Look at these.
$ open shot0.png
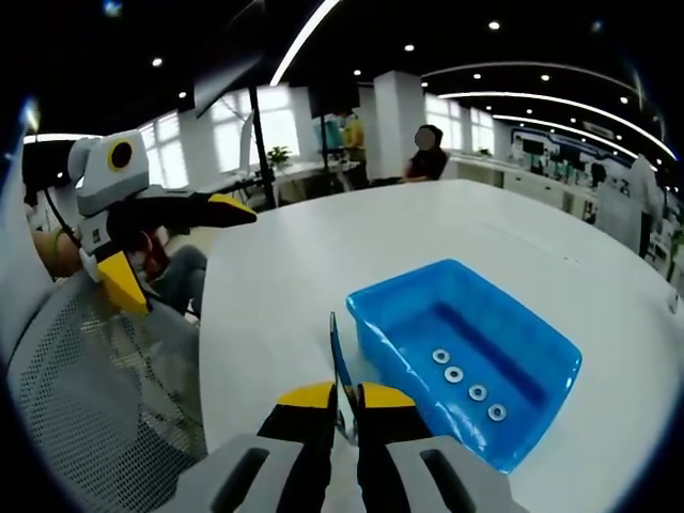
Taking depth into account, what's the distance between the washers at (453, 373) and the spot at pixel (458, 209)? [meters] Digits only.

0.50

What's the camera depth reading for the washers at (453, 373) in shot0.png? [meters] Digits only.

0.16

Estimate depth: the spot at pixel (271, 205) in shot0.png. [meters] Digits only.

0.92

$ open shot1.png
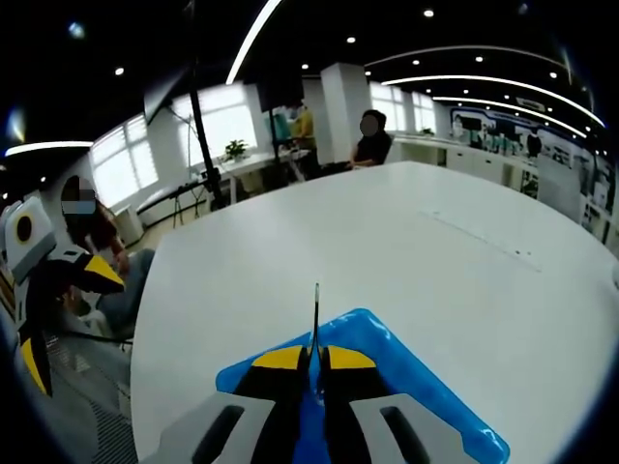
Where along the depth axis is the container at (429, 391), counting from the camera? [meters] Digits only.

0.09

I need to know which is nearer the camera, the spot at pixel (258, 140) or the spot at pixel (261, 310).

spot at pixel (261, 310)

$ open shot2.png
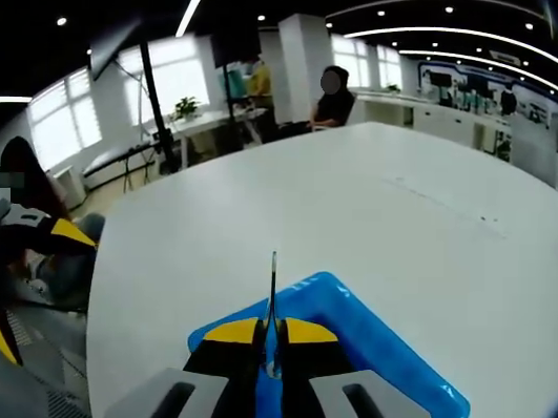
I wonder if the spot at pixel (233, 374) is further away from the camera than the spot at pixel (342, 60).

nope

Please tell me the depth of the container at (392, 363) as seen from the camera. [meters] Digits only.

0.11

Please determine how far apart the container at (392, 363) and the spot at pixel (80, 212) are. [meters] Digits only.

3.89

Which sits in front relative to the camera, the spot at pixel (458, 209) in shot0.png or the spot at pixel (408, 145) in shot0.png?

spot at pixel (458, 209) in shot0.png

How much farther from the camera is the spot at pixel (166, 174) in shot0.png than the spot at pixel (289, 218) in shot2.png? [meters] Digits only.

2.44

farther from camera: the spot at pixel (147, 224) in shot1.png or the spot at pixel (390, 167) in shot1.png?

spot at pixel (147, 224) in shot1.png

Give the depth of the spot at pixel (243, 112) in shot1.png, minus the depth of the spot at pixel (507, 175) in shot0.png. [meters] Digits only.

1.33

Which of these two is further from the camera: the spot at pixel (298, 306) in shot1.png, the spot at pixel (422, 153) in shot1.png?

spot at pixel (422, 153) in shot1.png

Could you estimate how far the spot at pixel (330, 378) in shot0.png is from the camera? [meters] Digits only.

0.17

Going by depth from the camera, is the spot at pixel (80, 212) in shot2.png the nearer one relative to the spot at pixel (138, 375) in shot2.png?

nope

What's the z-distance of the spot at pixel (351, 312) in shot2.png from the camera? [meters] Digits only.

0.15

